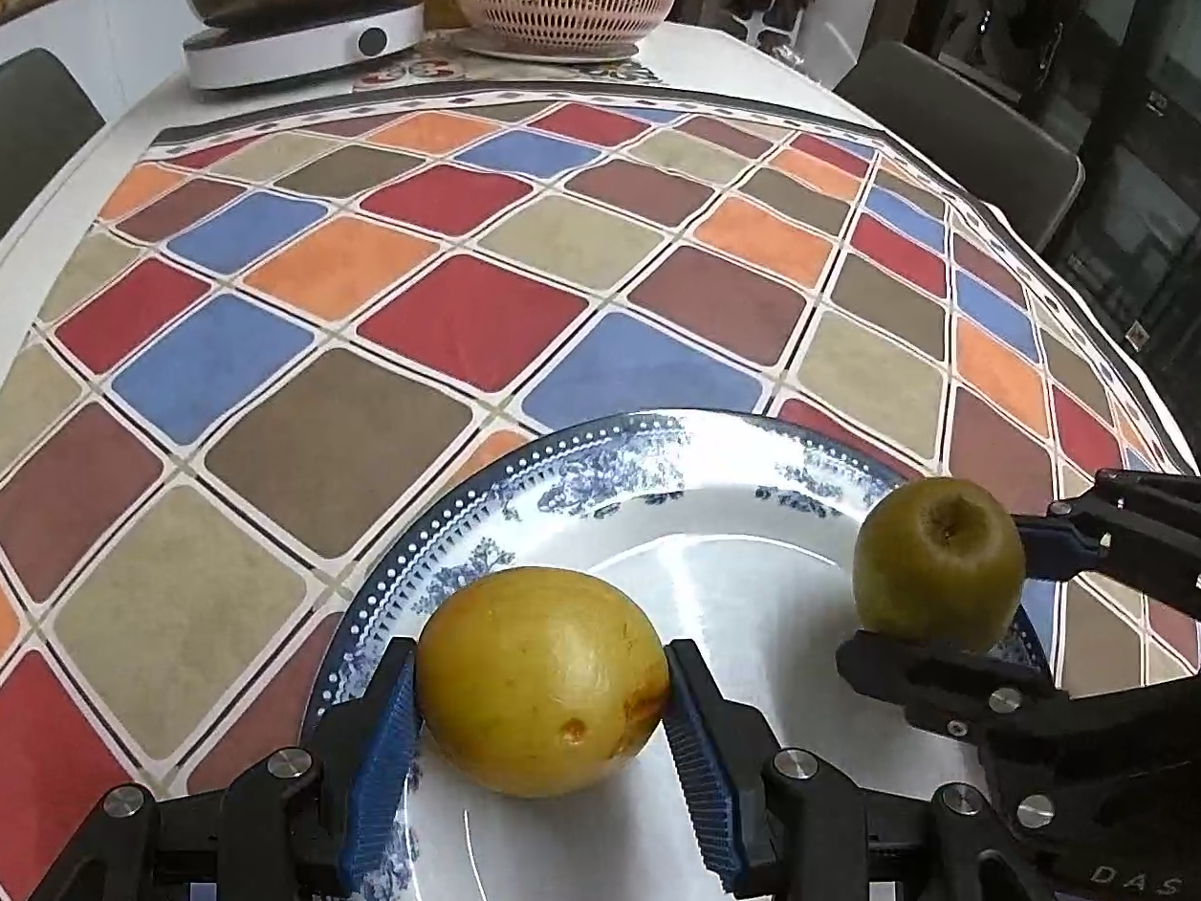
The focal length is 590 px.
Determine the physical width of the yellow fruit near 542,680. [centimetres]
Roughly 4.6 centimetres.
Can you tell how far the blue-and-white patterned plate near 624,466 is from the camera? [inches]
About 6.6 inches from the camera.
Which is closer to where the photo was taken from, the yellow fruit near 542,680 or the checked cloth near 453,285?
Looks like the yellow fruit.
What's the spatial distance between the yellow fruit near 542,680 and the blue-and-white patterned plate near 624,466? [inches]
It comes to 3.5 inches.
